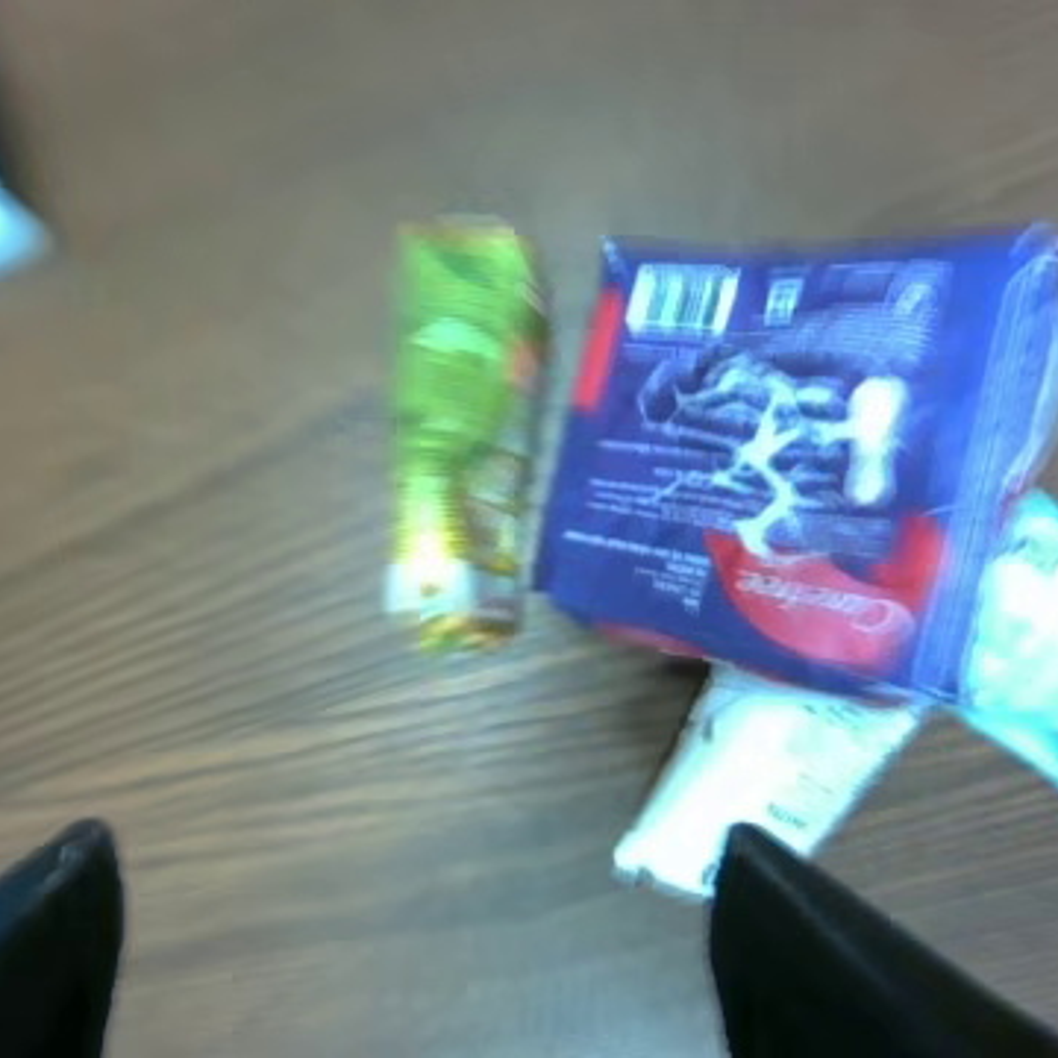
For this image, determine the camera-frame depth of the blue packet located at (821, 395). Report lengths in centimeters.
24.3 centimeters

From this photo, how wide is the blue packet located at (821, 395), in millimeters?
123 millimeters

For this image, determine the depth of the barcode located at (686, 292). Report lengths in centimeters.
27.6 centimeters

